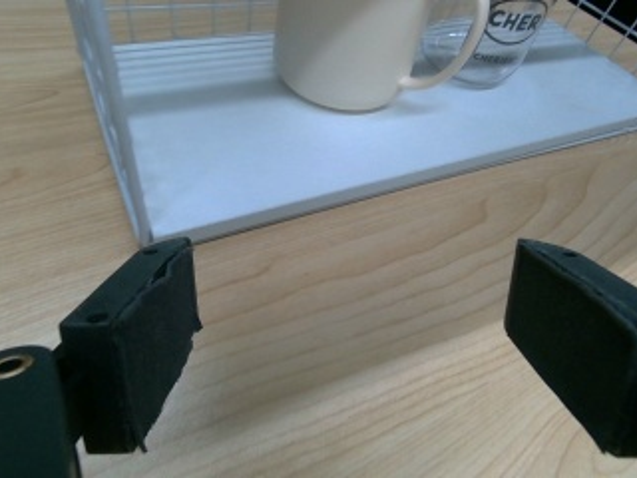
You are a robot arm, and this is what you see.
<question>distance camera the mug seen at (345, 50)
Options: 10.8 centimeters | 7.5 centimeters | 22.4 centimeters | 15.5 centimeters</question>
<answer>22.4 centimeters</answer>
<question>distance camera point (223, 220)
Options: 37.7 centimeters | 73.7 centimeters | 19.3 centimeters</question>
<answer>19.3 centimeters</answer>
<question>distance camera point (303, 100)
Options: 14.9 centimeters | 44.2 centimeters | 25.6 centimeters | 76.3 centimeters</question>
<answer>25.6 centimeters</answer>
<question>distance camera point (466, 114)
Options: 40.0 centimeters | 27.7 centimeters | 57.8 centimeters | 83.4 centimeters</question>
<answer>27.7 centimeters</answer>
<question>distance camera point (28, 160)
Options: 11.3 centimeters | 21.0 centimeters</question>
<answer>21.0 centimeters</answer>
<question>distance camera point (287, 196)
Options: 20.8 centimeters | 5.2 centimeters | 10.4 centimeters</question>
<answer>20.8 centimeters</answer>
